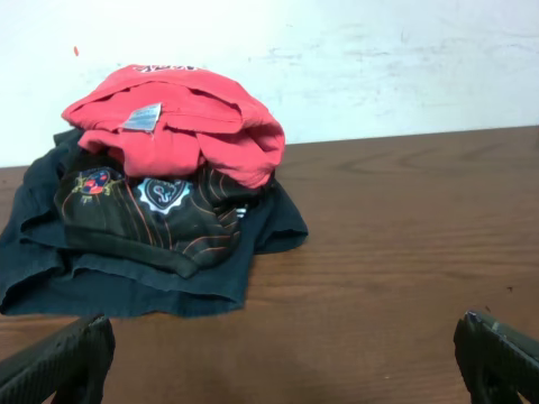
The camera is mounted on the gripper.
Query: From end to end, how long is the red cloth? (Unit: m) Roughly is fine.
Result: 0.23
